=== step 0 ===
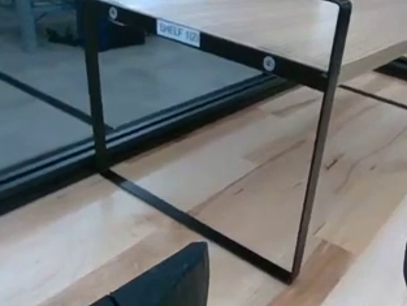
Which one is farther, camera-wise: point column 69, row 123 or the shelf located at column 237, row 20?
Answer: point column 69, row 123
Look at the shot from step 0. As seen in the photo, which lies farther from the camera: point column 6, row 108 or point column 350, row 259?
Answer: point column 6, row 108
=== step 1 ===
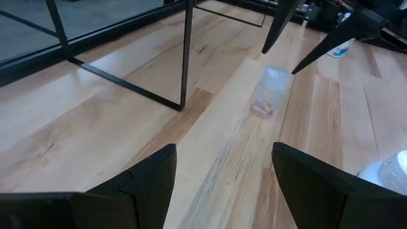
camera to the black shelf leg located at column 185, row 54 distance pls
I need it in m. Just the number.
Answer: 0.219
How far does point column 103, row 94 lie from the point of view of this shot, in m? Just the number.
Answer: 0.269
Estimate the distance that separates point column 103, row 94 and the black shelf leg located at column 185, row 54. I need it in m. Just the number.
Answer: 0.129
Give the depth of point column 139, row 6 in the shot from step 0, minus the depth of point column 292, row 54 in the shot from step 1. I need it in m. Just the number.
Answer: -0.141
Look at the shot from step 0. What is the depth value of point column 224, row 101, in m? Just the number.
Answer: 0.518
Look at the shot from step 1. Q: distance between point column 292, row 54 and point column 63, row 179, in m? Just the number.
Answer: 0.454
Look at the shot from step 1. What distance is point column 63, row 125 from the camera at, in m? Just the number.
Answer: 0.222
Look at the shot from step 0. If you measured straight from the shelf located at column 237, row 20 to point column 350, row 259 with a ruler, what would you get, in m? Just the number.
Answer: 0.189
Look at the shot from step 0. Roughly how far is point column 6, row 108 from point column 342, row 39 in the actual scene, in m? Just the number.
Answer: 2.521
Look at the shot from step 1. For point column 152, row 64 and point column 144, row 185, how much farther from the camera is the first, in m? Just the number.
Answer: 0.273
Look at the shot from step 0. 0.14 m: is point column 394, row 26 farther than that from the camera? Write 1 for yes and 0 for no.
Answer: 1
